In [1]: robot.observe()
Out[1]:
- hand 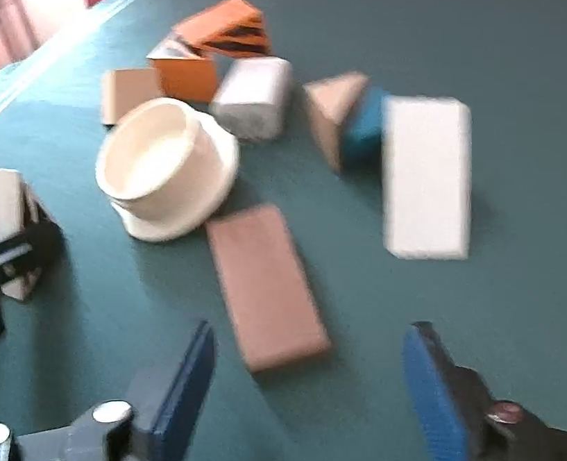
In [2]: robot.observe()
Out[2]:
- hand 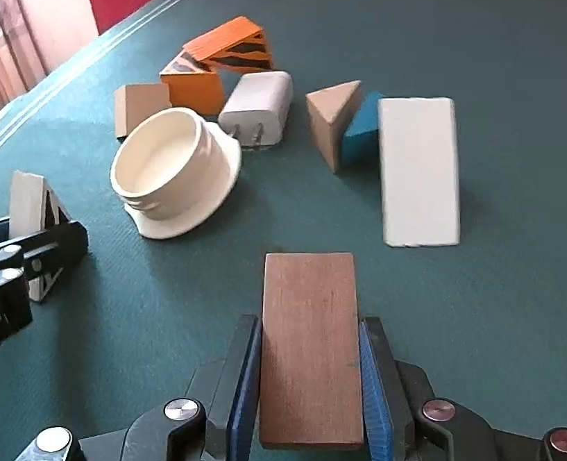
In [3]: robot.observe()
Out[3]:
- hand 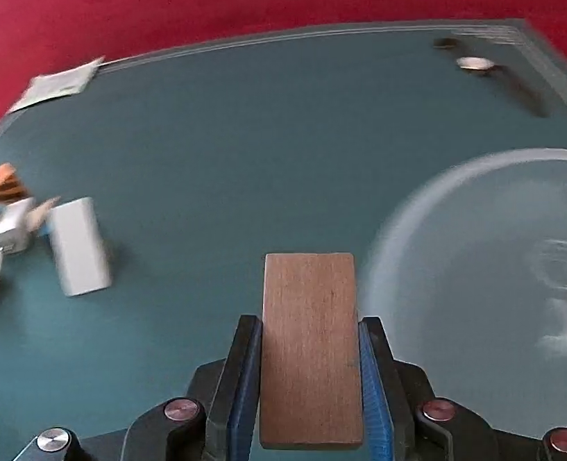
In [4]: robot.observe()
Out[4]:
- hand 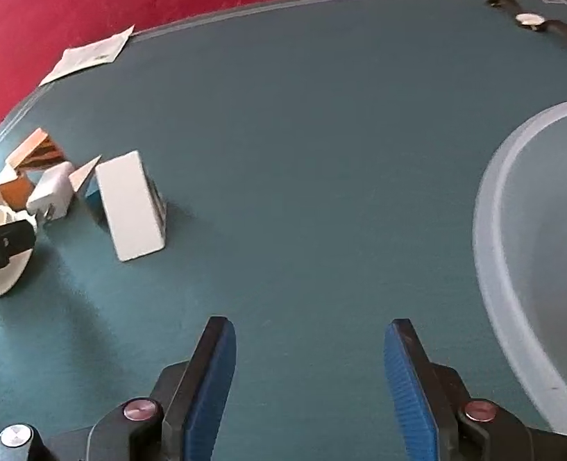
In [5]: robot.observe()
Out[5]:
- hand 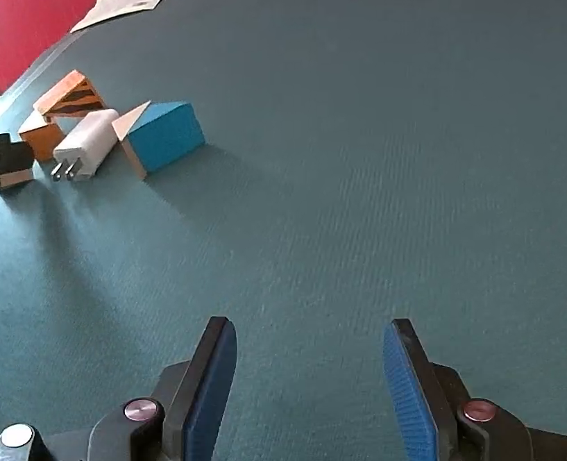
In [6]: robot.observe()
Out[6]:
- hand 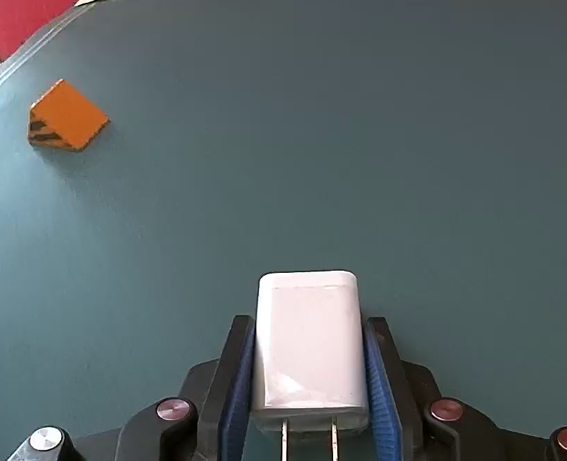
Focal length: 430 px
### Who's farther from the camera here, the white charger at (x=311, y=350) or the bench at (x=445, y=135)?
The bench

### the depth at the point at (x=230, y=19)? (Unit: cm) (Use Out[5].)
37.7 centimeters

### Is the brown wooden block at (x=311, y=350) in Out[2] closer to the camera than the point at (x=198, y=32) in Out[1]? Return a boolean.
True

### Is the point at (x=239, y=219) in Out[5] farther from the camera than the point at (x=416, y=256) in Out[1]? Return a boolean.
True

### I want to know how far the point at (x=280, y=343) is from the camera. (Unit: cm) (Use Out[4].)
17.8 centimeters

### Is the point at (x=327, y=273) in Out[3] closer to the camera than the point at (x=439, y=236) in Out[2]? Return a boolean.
True

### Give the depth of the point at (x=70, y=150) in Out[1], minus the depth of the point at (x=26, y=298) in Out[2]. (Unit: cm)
10.9 centimeters

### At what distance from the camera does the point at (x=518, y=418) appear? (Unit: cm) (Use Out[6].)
10.4 centimeters

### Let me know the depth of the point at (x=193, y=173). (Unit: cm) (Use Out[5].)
22.9 centimeters

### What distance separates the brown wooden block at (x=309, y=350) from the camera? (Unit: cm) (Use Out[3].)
11.3 centimeters

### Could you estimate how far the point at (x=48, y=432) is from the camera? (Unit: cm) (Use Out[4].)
16.6 centimeters

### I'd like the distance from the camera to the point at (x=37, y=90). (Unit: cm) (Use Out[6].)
29.3 centimeters

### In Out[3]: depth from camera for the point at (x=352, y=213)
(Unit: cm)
26.6 centimeters

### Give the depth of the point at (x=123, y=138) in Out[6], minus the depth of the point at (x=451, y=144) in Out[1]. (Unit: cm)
7.6 centimeters

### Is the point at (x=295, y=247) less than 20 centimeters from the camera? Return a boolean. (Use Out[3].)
False

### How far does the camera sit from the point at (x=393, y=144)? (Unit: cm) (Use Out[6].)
18.7 centimeters

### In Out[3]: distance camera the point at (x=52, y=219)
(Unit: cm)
25.8 centimeters

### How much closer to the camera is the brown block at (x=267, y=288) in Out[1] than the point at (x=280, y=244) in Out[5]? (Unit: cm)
4.0 centimeters

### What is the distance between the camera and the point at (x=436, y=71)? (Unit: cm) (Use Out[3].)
39.3 centimeters

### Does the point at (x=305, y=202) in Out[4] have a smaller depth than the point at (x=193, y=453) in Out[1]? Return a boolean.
False

